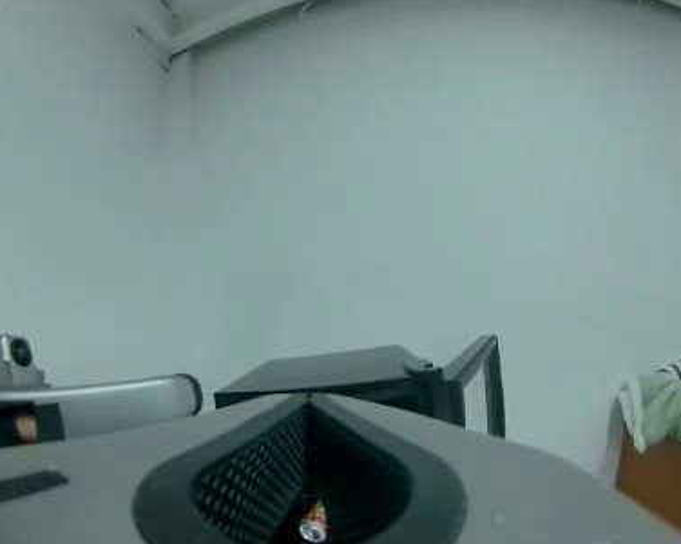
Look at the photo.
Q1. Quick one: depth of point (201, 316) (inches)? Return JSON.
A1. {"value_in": 42.6}

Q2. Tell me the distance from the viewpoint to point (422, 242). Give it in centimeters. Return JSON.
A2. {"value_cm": 99.1}

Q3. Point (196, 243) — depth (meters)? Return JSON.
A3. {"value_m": 1.120}

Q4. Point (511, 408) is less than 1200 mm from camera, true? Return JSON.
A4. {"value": true}

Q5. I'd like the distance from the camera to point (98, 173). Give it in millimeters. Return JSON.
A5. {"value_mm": 788}

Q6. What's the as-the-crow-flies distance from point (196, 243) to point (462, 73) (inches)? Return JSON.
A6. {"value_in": 55.8}

